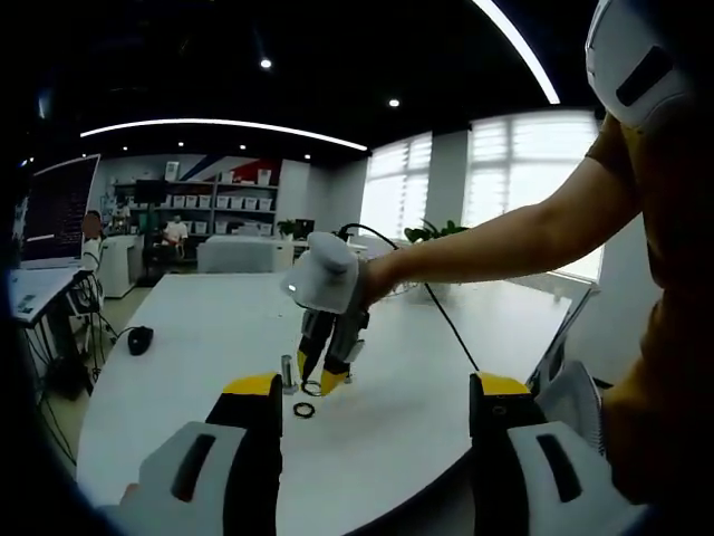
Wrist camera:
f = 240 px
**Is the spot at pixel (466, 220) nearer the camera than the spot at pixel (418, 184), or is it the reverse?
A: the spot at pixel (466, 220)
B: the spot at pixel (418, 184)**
A: the spot at pixel (466, 220)

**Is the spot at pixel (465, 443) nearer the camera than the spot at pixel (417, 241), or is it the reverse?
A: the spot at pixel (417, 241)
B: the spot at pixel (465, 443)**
B: the spot at pixel (465, 443)

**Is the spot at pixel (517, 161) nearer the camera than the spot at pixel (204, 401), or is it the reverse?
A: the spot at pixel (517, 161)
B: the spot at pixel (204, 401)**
B: the spot at pixel (204, 401)

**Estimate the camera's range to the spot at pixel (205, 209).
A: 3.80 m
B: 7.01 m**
A: 3.80 m

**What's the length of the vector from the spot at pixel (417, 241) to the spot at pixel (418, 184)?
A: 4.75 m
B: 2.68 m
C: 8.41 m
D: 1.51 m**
B: 2.68 m

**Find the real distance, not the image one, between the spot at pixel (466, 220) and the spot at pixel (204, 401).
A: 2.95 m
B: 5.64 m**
A: 2.95 m

